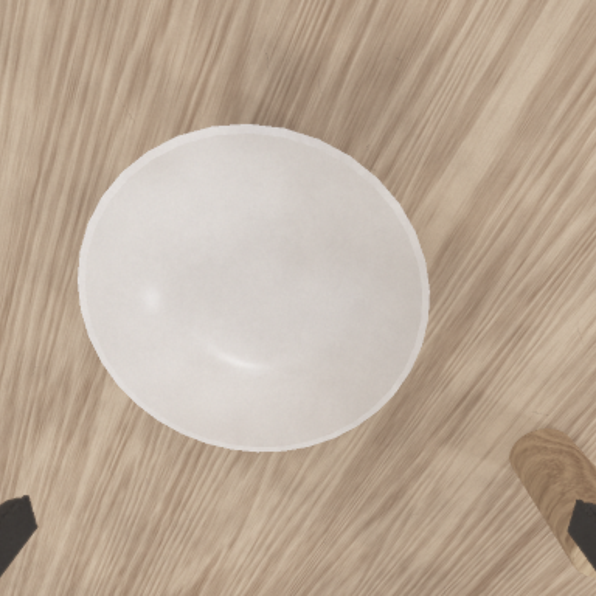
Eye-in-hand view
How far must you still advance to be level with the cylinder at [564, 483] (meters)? 0.092
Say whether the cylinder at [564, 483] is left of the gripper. No
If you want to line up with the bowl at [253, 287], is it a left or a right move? left
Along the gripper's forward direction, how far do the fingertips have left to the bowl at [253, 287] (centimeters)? 12.3
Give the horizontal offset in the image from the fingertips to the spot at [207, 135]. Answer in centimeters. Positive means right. -3.5
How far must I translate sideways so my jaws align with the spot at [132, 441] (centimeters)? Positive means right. -10.4
